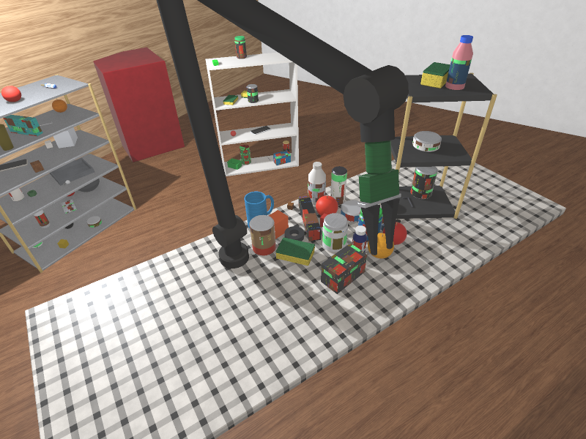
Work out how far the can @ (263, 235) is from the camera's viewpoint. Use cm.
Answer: approx. 112.1 cm
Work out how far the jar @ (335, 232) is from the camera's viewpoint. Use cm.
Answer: approx. 112.8 cm
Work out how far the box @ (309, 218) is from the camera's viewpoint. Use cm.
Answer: approx. 124.4 cm
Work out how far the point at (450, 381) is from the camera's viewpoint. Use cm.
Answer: approx. 165.4 cm
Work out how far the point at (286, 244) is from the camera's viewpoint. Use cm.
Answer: approx. 117.1 cm
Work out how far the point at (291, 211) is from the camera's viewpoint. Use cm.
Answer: approx. 134.9 cm
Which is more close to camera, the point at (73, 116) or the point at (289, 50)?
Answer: the point at (289, 50)
